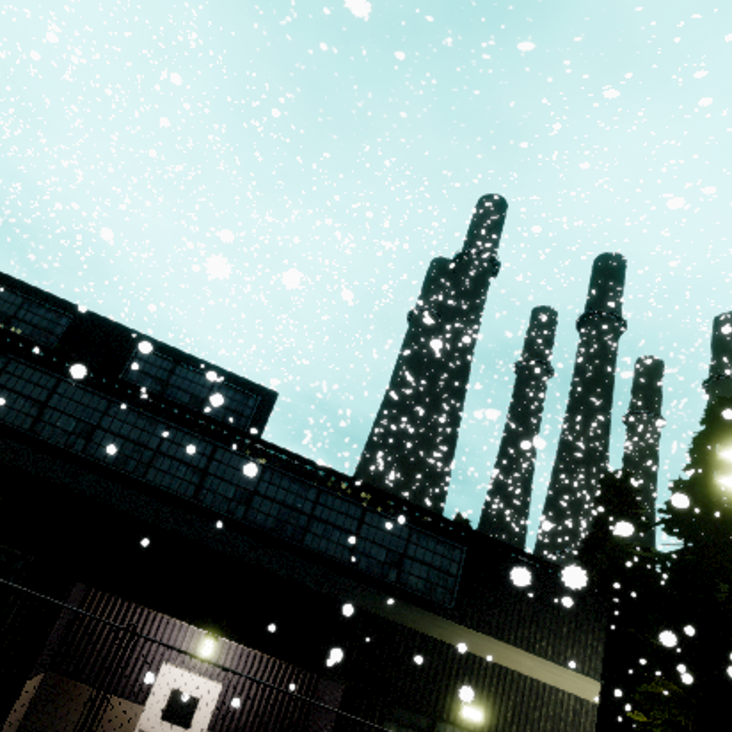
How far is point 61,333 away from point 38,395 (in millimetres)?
4331

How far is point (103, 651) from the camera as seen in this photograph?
12040 mm

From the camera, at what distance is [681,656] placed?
56.7 ft

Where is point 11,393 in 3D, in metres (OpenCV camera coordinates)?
(-8.00, 0.64, 11.90)

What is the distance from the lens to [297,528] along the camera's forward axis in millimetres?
12908

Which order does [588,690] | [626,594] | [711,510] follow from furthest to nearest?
[626,594] > [711,510] > [588,690]

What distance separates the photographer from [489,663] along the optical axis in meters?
13.0

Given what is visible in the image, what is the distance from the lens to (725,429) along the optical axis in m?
25.8

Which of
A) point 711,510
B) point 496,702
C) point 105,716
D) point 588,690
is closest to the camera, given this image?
point 105,716

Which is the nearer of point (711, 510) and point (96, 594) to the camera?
point (96, 594)

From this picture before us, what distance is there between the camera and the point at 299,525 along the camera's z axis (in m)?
13.0

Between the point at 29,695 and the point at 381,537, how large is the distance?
326 inches

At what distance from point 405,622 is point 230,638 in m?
4.08

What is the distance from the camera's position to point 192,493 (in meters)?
12.4

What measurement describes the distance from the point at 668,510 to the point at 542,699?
47.1 ft

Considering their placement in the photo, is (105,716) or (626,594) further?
(626,594)

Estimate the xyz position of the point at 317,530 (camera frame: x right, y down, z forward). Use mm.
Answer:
(-1233, 3888, 13057)

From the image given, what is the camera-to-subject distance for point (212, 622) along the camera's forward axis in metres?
11.3

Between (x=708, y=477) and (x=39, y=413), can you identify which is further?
(x=708, y=477)

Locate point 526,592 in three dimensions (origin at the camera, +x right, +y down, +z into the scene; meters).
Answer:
(3.80, 5.58, 14.09)

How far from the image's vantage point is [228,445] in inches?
512

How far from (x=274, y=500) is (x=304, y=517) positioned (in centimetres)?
82

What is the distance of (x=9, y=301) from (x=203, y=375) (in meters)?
5.98
